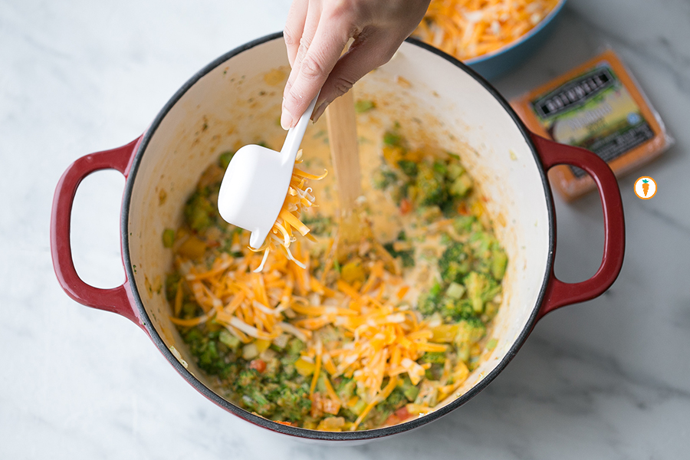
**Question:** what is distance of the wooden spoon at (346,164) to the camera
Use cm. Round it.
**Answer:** Roughly 48 centimetres from the viewpoint.

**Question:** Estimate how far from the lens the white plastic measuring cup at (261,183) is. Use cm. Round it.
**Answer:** Its depth is about 40 centimetres.

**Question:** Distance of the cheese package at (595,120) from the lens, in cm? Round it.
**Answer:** I'd estimate 53 centimetres.

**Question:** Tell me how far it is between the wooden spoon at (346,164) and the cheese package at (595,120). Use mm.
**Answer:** They're about 183 millimetres apart.

